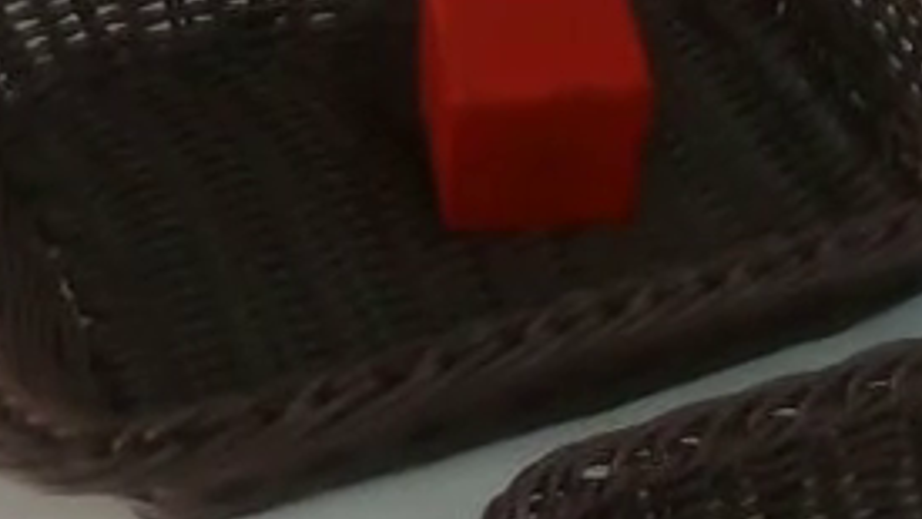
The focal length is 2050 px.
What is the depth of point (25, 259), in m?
0.50
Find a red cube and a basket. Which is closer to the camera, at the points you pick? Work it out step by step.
Red cube: at (534, 68), depth: about 48.7 cm
Basket: at (119, 51), depth: about 54.6 cm
Depths: 48.7 < 54.6
Closer: red cube
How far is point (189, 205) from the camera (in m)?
0.52
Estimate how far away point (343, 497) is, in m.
0.49
